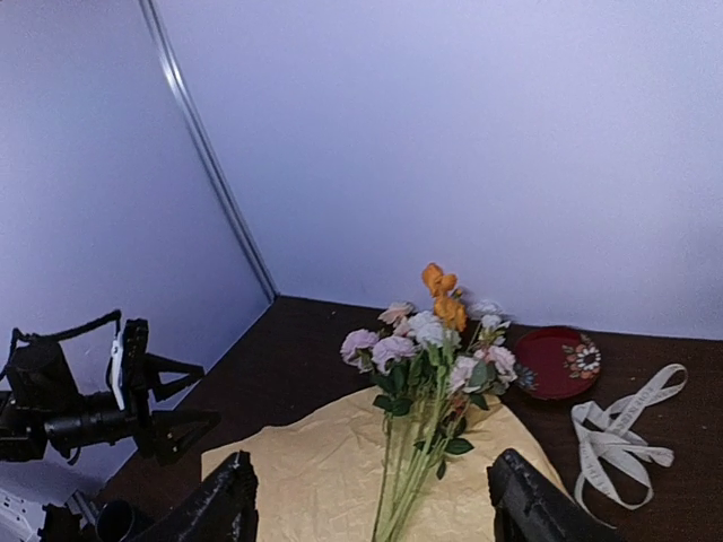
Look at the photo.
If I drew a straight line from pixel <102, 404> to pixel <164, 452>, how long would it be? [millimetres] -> about 84 mm
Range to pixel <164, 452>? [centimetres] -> about 33 cm
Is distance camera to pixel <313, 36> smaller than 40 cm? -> no
